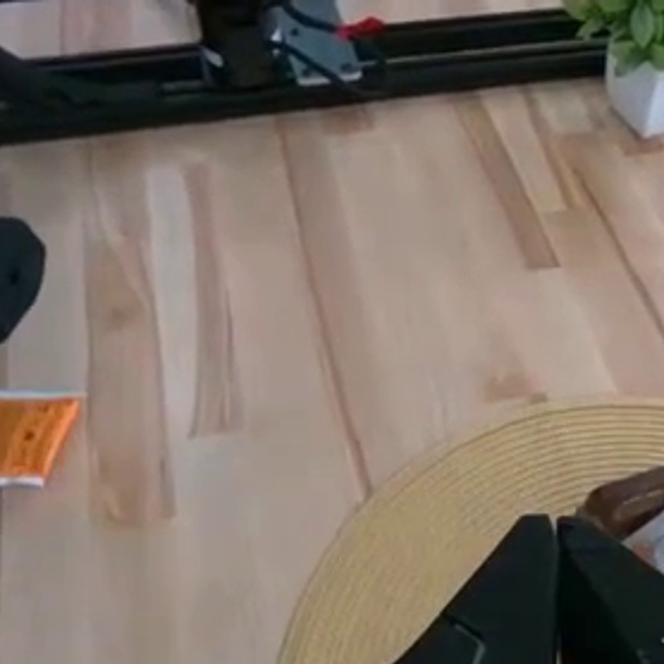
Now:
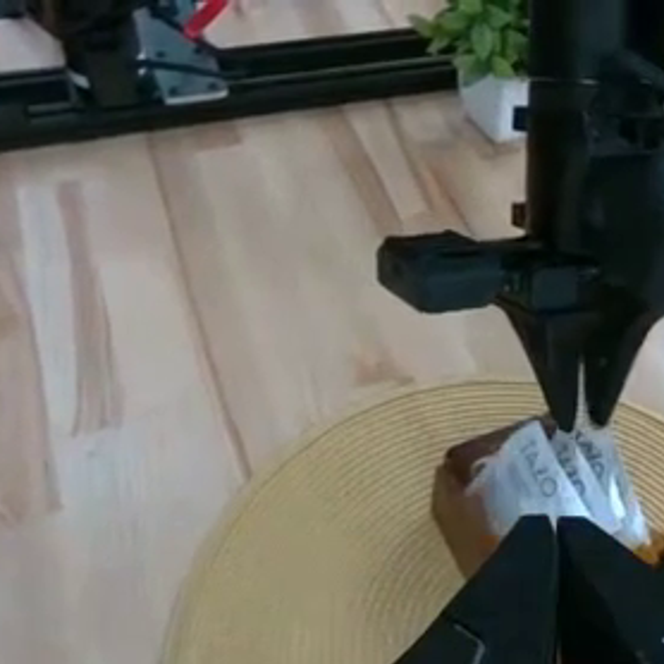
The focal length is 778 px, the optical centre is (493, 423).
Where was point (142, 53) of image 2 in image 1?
[277, 31]
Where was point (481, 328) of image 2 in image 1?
[620, 342]
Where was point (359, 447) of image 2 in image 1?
[486, 469]
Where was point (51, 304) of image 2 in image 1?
[174, 293]
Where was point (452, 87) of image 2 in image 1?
[598, 75]
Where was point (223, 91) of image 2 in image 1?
[357, 73]
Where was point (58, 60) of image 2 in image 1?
[193, 36]
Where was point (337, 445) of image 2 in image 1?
[464, 465]
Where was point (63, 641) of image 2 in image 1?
[173, 660]
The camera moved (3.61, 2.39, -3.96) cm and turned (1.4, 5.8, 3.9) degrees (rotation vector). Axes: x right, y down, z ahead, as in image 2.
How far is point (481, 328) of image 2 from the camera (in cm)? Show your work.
In image 1: (620, 342)
Lens distortion: small
Without the rotation = (620, 342) rotated by (-1.4, -5.8, -3.9) degrees = (535, 356)
Disparity in x = 535 - 481 = 54 px
Pixels from centre = 535 - 493 = 42 px
Depth = (focal length · move right - pixels from centre · move ahead) / disparity = (778 · 3.61 - 42 · (-3.96)) / 54 = (2808.58 - (-166.32)) / 54 = 2974.9 / 54 = 55.1 cm
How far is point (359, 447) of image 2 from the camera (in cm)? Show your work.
In image 1: (486, 469)
Lens distortion: small
Without the rotation = (486, 469) rotated by (-1.4, -5.8, -3.9) degrees = (411, 492)
Disparity in x = 411 - 359 = 52 px
Pixels from centre = 411 - 493 = -82 px
Depth = (focal length · move right - pixels from centre · move ahead) / disparity = (778 · 3.61 - (-82) · (-3.96)) / 52 = (2808.58 - 324.72) / 52 = 2483.86 / 52 = 47.8 cm
